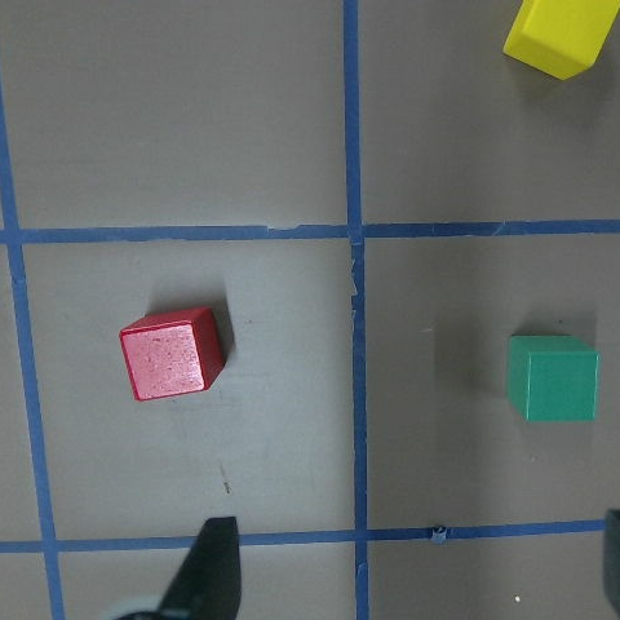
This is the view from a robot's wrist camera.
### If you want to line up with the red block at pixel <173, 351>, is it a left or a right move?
Left, that's it.

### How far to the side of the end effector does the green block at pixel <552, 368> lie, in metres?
Looks like 0.108 meters right.

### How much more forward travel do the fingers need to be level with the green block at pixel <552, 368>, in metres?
Around 0.244 meters forward.

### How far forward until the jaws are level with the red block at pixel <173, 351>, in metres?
0.227 meters along the approach axis.

